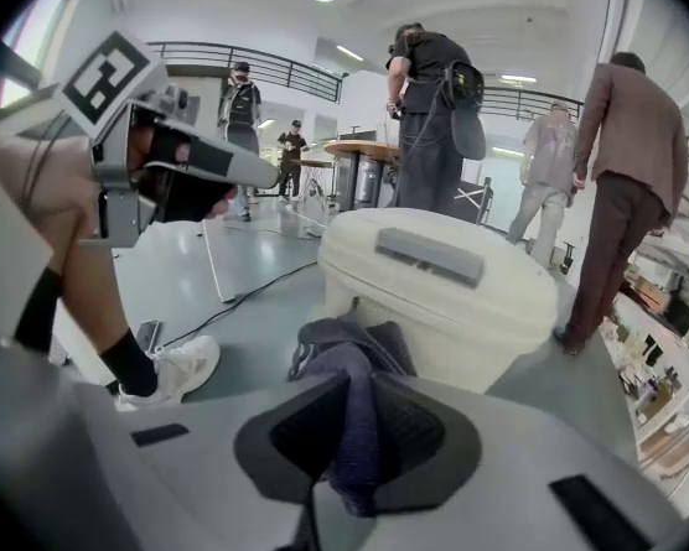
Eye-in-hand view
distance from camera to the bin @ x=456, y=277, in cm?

9.5 cm

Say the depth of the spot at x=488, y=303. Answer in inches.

3.5 in

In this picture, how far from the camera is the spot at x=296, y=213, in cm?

243.4 cm

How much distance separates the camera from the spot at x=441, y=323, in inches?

4.1 in

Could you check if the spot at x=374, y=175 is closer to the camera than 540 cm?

yes

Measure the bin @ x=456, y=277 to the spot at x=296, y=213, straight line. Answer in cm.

258.3 cm

